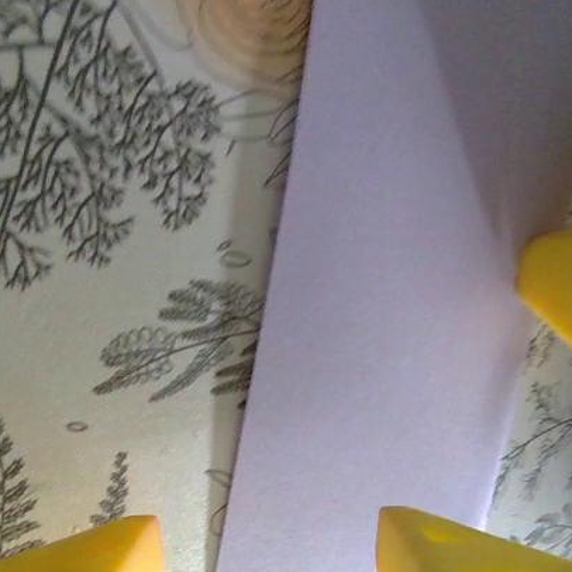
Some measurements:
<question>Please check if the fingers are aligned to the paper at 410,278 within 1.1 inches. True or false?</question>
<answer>False.</answer>
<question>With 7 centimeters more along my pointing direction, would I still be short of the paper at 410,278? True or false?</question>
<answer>False.</answer>
